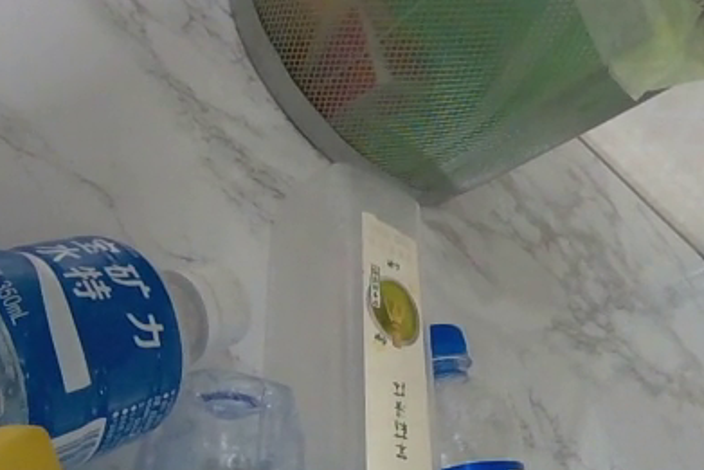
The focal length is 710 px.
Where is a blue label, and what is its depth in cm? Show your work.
Position in the image: (81, 305)
Endpoints: (37, 246), (142, 433)
Size in pixels = √((142 - 37)² + (433 - 246)²) = 214 px
Real size ≈ 5.9 cm
Distance = focal length · real size / size in pixels = 710 · 5.9 / 214 = 19.6 cm
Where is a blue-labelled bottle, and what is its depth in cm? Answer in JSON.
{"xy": [67, 337], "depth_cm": 17.4}
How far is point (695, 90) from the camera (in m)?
0.682
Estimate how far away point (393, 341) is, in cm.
27.4
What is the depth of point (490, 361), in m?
0.426
